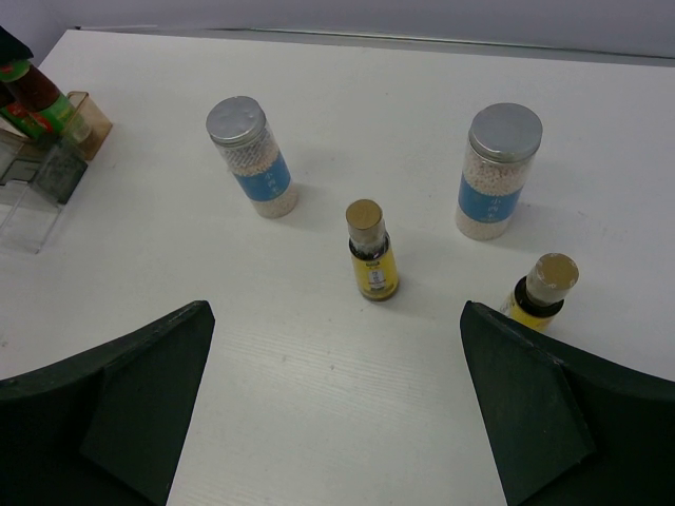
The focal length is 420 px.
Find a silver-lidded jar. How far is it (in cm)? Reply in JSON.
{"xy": [237, 127], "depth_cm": 39.7}
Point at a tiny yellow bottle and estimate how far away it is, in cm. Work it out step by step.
Position in the image: (373, 260)
Endpoints: (351, 254), (390, 245)
Apparent span = √((390 - 351)² + (254 - 245)²) = 40 px
Physical span ≈ 3.5 cm
Distance = focal length · physical span / apparent span = 420 · 3.5 / 40 = 36.8 cm
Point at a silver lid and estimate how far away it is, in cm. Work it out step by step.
Position in the image: (504, 134)
Endpoints: (469, 132), (541, 132)
Apparent span = 541 - 469 = 72 px
Physical span ≈ 5.6 cm
Distance = focal length · physical span / apparent span = 420 · 5.6 / 72 = 32.7 cm
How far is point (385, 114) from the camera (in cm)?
56.8
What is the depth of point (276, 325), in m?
0.458
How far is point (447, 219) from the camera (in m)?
0.479
